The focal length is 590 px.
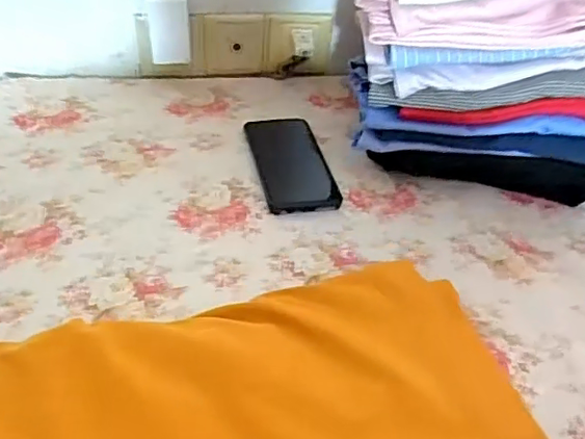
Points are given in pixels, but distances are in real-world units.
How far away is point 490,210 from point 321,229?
18.8 cm

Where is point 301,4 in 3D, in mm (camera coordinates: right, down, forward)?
(12, -282, 770)

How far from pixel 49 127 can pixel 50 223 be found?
17.3 centimetres

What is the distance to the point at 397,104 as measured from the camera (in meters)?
0.59

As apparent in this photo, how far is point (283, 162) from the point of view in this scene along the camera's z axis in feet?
2.10

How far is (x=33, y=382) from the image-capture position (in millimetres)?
405

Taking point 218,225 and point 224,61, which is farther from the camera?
point 224,61

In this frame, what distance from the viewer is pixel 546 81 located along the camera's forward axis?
579mm

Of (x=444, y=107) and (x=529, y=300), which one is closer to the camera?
(x=529, y=300)

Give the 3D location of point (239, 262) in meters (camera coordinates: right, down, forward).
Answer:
(-0.049, 0.040, 0.545)

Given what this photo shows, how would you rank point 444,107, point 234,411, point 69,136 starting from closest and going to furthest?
point 234,411 → point 444,107 → point 69,136

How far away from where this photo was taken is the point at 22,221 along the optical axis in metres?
0.56

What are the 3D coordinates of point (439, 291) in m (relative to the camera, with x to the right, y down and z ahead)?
(0.128, 0.063, 0.516)

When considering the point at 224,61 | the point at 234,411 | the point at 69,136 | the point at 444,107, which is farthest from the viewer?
the point at 224,61

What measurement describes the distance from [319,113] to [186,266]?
0.29 m

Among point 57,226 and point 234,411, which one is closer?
point 234,411

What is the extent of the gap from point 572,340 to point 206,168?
393 millimetres

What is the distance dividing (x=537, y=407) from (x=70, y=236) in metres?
0.43

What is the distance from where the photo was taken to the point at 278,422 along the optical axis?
1.295ft

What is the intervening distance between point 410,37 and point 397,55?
2.0cm

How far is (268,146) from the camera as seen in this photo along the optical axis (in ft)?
2.16

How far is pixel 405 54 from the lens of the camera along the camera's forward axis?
0.56 m

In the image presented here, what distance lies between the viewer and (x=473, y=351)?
0.48 metres
